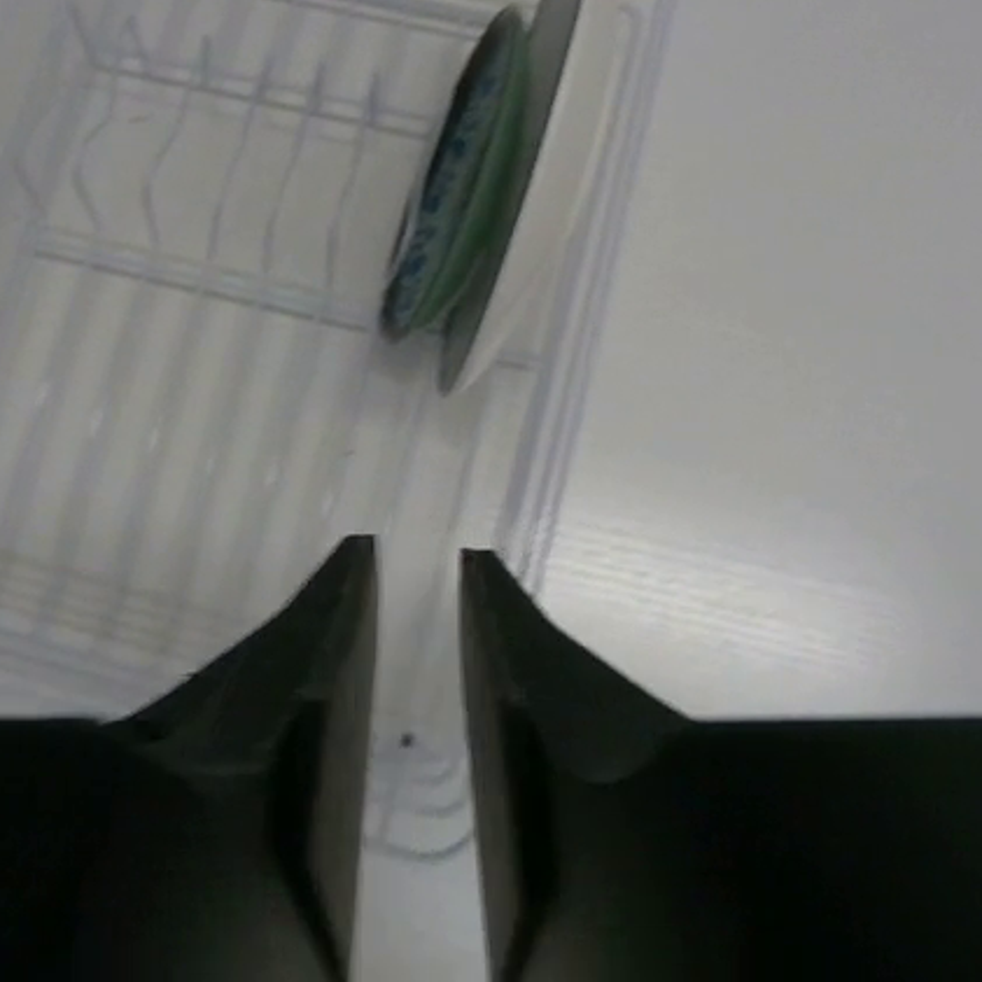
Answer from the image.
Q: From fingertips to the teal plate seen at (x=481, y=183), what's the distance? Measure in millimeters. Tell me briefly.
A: From the end effector fingertips to the teal plate seen at (x=481, y=183) it is 213 mm.
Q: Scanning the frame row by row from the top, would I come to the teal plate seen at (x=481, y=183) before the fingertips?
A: Yes.
